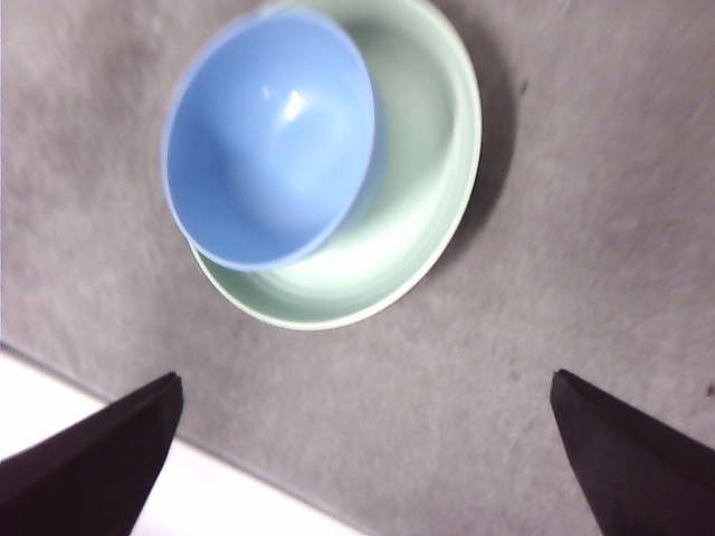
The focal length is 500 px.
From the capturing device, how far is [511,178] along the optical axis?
10.30 inches

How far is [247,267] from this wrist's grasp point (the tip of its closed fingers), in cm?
15.0

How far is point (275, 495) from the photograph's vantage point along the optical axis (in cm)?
31.1

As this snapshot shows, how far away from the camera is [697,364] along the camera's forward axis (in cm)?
22.0

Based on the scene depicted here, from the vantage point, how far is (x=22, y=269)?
1.455 ft

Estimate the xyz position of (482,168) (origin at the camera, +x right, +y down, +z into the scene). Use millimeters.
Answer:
(62, -53, 269)

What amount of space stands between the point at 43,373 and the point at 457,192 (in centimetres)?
37.8

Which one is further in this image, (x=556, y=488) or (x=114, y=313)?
(x=114, y=313)

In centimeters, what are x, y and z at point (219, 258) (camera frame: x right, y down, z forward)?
(-7.7, -0.4, 26.6)

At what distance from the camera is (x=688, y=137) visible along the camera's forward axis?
22.8 centimetres

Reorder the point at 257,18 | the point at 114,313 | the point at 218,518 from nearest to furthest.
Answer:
the point at 257,18
the point at 218,518
the point at 114,313

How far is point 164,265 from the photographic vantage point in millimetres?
368

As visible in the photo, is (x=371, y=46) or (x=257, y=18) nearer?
(x=257, y=18)

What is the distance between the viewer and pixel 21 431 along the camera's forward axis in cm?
42.8

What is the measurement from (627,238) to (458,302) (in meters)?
0.086

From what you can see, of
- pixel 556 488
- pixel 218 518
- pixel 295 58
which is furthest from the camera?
pixel 218 518

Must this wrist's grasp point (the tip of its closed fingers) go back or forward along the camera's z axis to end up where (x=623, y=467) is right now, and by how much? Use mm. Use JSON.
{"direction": "back", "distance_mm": 30}

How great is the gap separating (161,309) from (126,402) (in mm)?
279

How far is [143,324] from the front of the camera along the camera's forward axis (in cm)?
37.2

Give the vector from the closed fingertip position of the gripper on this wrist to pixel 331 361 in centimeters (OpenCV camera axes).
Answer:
(-2.2, 2.7, 17.8)

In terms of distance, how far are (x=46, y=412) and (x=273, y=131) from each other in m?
0.303

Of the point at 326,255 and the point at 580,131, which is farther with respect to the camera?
the point at 326,255

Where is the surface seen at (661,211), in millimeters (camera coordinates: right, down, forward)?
(134, -25, 230)

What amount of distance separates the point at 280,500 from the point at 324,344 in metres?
0.100

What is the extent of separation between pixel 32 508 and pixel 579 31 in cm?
28.2

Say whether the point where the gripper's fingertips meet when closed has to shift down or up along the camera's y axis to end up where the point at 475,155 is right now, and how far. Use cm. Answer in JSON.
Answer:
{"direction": "up", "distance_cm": 8.3}

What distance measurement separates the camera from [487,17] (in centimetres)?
27.5
